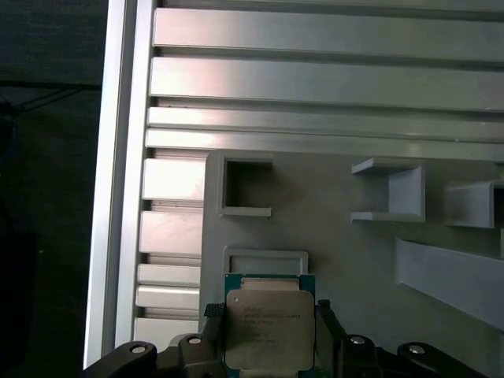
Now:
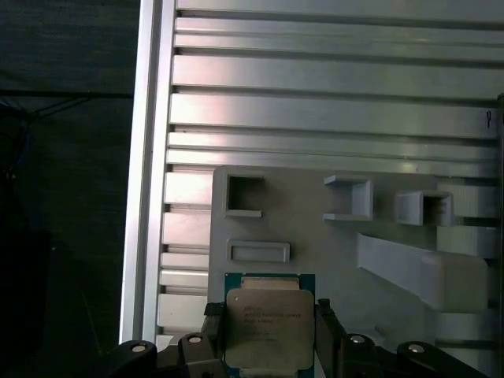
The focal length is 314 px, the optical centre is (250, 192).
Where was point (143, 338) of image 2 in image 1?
hidden
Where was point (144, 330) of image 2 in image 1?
hidden
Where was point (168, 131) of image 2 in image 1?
[149, 105]
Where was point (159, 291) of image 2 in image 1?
[135, 314]
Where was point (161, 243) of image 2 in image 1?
[139, 251]
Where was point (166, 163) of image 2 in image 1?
[145, 147]
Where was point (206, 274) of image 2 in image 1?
[195, 291]
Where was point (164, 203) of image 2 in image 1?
[142, 199]
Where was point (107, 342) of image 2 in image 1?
hidden
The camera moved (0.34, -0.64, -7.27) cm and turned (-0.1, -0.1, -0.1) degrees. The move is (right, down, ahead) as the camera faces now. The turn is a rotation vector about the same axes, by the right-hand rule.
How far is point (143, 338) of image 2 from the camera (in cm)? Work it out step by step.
In image 1: hidden, so can't triangulate
Depth ≈ 30.3 cm
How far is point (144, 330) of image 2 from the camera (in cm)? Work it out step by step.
In image 1: hidden, so can't triangulate
Depth ≈ 30.3 cm
